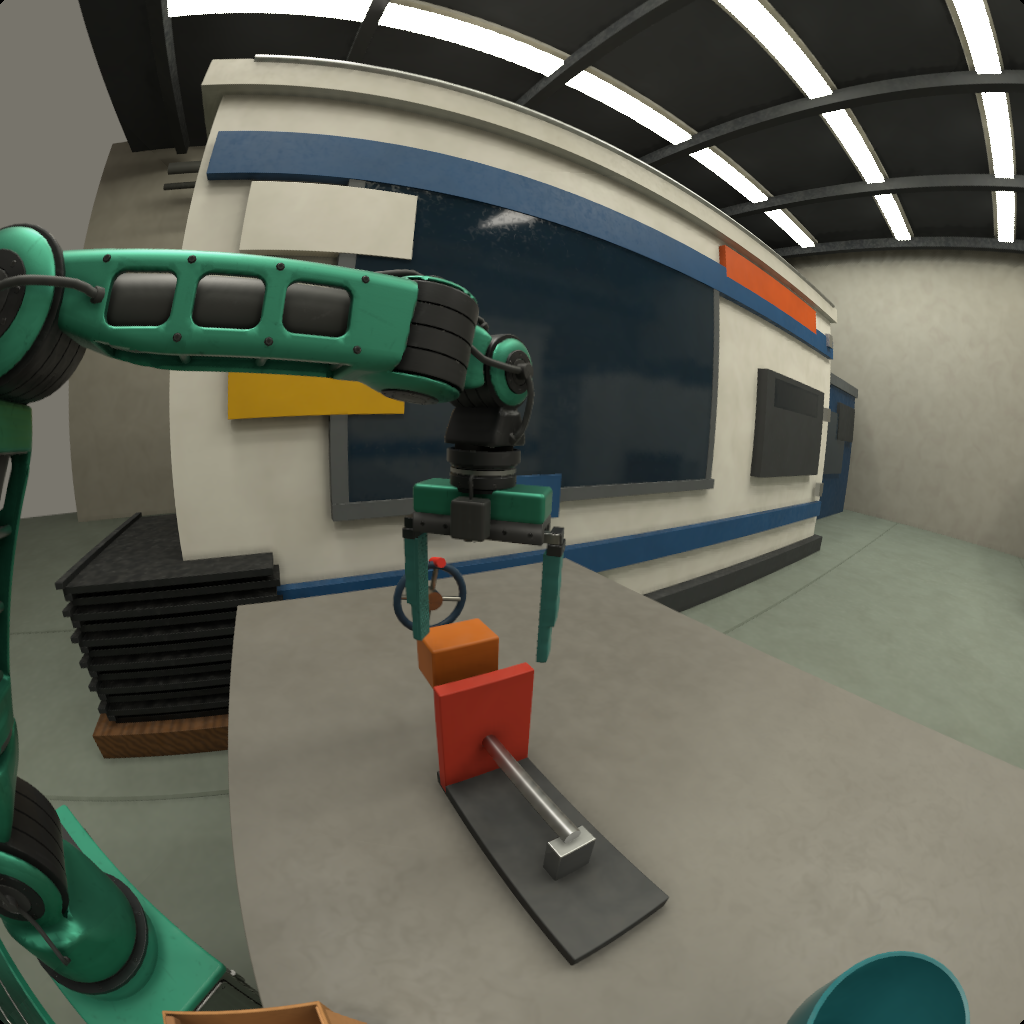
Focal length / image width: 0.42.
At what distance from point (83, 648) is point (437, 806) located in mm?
1656

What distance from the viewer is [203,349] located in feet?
0.66

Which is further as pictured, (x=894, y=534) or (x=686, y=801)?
(x=894, y=534)

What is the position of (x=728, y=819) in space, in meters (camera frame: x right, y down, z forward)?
(0.272, 0.387, 0.403)

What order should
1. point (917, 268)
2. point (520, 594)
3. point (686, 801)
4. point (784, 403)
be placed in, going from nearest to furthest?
point (686, 801) < point (520, 594) < point (784, 403) < point (917, 268)

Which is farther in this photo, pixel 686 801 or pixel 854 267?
pixel 854 267

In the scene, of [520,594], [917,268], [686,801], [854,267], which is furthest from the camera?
[854,267]

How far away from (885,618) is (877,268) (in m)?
7.93

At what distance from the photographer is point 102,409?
408.6 centimetres

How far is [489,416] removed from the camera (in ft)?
1.24

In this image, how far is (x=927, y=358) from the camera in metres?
5.19

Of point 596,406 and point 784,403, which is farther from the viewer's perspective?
point 784,403

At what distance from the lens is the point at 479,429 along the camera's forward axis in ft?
1.25

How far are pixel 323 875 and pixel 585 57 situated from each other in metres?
5.73

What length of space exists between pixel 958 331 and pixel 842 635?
7.57m

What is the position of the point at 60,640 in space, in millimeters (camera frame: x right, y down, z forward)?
(-2981, 848, 1656)

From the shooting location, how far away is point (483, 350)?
34.5cm

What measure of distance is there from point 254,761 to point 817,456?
16.499 feet

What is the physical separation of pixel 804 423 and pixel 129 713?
526.2 centimetres

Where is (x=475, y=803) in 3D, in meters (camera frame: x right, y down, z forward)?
(-0.043, 0.345, 0.434)

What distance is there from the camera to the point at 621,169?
74.81 inches

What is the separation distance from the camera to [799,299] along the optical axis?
3209mm

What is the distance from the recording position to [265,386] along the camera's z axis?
1.37m
